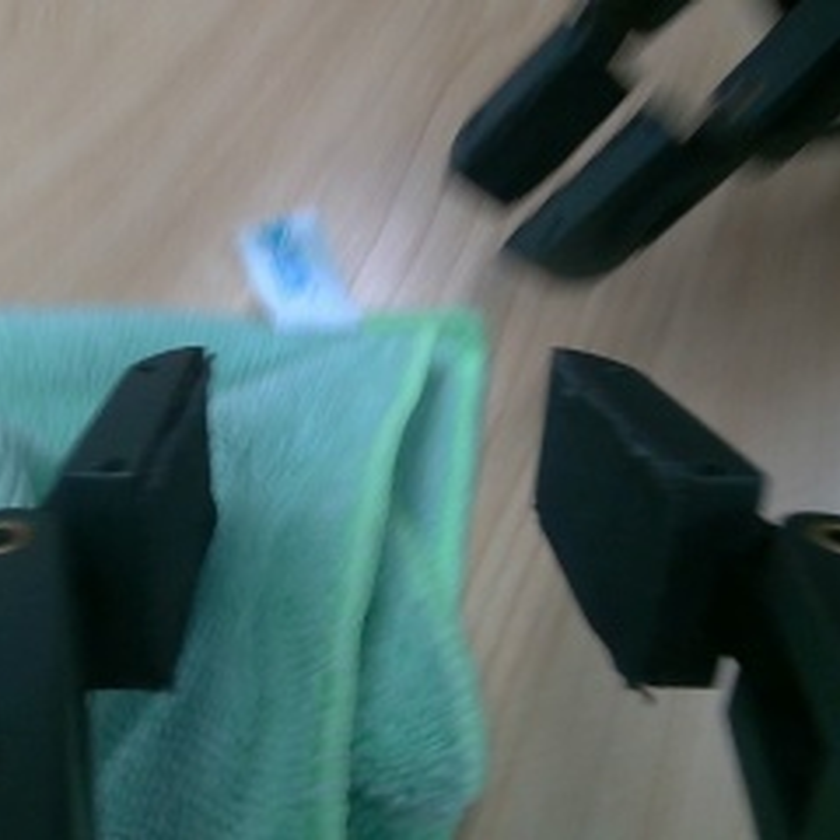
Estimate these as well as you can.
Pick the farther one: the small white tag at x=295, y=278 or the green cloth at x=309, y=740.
the small white tag

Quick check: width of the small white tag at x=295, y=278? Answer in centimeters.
approximately 2.2 centimeters

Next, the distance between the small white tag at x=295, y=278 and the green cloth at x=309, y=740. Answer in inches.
approximately 4.5 inches

